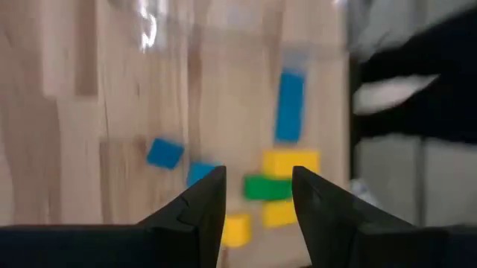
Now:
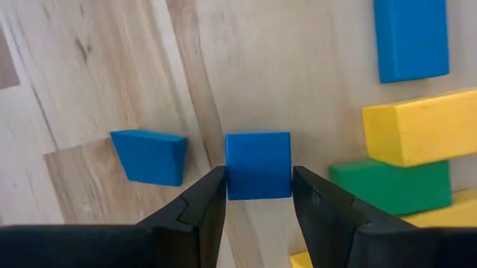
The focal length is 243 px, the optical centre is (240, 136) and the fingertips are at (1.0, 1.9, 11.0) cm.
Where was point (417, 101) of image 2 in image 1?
[285, 152]
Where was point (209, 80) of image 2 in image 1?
[199, 122]
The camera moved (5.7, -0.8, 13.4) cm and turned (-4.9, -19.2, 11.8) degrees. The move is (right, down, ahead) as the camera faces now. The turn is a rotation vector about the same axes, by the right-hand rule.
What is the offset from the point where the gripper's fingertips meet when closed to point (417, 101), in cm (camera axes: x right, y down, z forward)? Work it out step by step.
Same point in image 1: (285, 152)
Lens distortion: small
With the camera's turn undone = (285, 152) rotated by (4.9, 19.2, -11.8) degrees = (378, 112)
Disparity in x = 378 - 417 = -39 px
Pixels from centre = 378 - 240 = 138 px
Depth = (focal length × move right - pixels from centre × move ahead) / disparity = (243 × 5.7 - 138 × 13.4) / (-39) = (1385.1 - 1849.2) / (-39) = -464.1 / (-39) = 11.9 cm
Right of the camera ≈ 8.9 cm
Down from the camera ≈ -1.7 cm
Offset = (right, down, depth) - fingertips = (8.9, -1.7, 11.9) - (1.0, 1.9, 11.0) = (7.9, -3.6, 0.9) cm
Is that point where the fingertips would close? no
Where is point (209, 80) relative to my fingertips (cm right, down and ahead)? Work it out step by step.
Same point in image 1: (199, 122)
Lens distortion: small
With the camera's turn undone = (199, 122) rotated by (4.9, 19.2, -11.8) degrees = (276, 101)
Disparity in x = 276 - 209 = 67 px
Pixels from centre = 276 - 240 = 36 px
Depth = (focal length × move right - pixels from centre × move ahead) / disparity = (243 × 5.7 - 36 × 13.4) / 67 = (1385.1 - 482.4) / 67 = 902.7 / 67 = 13.5 cm
Right of the camera = (x - centre x) × depth / focal length = (209 - 240) × 13.5 / 243 = -1.7 cm
Down from the camera = (y - centre y) × depth / focal length = (80 - 136) × 13.5 / 243 = -3.1 cm
Offset = (right, down, depth) - fingertips = (-1.7, -3.1, 13.5) - (1.0, 1.9, 11.0) = (-2.7, -5.0, 2.5) cm
Is that point where the fingertips would close? no
